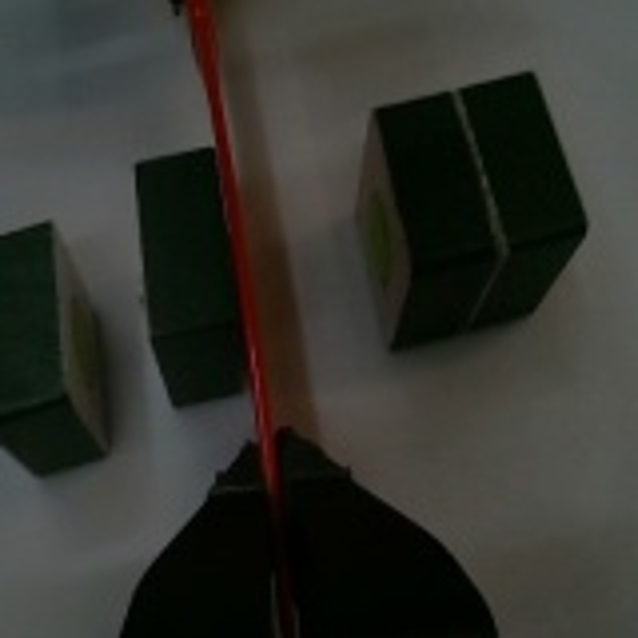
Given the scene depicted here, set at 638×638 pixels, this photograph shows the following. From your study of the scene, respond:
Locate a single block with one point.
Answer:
(185, 277)

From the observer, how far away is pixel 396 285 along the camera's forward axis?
15.8cm

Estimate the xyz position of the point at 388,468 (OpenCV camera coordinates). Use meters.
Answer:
(0.019, 0.031, 0.168)

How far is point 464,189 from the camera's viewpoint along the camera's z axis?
5.93 inches

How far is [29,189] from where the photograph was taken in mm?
192

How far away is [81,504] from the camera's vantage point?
16.1cm

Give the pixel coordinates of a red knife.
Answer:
(245, 261)

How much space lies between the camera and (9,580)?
0.154 meters

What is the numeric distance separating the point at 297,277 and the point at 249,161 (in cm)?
3.4

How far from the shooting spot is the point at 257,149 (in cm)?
19.8

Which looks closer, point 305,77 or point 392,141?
point 392,141

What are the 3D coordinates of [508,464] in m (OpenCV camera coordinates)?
(0.051, 0.030, 0.171)

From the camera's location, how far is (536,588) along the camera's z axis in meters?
0.160

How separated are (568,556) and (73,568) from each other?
0.427 ft

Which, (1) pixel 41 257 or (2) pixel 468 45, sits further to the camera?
(2) pixel 468 45

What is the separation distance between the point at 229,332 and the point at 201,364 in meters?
0.013

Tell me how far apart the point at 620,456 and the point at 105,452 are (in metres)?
0.140

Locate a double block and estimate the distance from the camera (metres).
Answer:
(468, 209), 0.149 metres

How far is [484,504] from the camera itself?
166 millimetres
